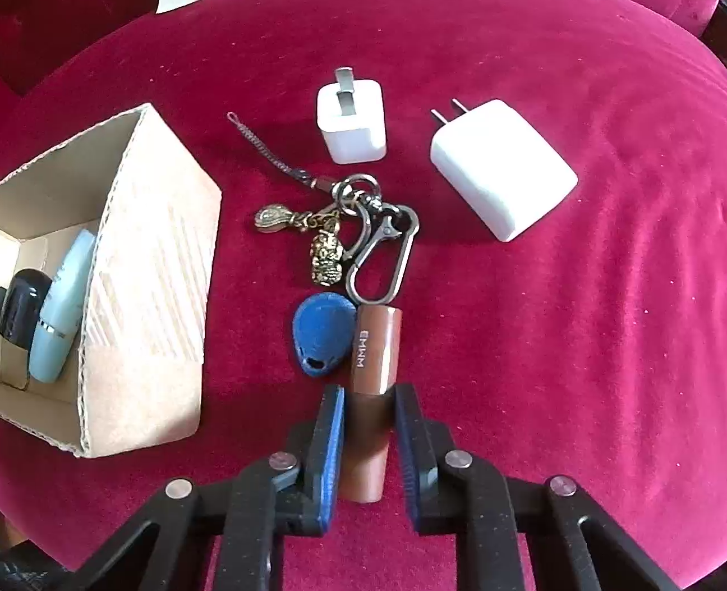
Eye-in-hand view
Q: Given the surface at (x=282, y=124) and the surface at (x=377, y=235), return the one closer to the camera. Answer in a sentence.
A: I'd say the surface at (x=377, y=235).
Q: What distance is the surface at (x=243, y=383) from the camera at? Tell me briefly.
A: Looks like 5.3 inches.
Q: distance camera the surface at (x=647, y=436)
Tell me briefly.
A: Roughly 4.4 inches from the viewpoint.
Q: Please determine how far apart the surface at (x=275, y=330) and the surface at (x=243, y=383) are. Answer in a sentence.
A: My estimate is 1.0 inches.
Q: the depth at the surface at (x=123, y=82)? Answer in a sentence.
A: The surface at (x=123, y=82) sits about 7.5 inches away.
Q: Not the pixel distance, the real one: how far is the surface at (x=282, y=124) from the surface at (x=123, y=82)? Tell me briefly.
A: Around 7.2 inches, point to point.
Q: The surface at (x=275, y=330) is how far from the camera? Tell me briefly.
A: 5.4 inches.
Q: Work out how far the surface at (x=637, y=421) is from the camera's viewpoint. Tell me briefly.
A: About 4.5 inches from the camera.
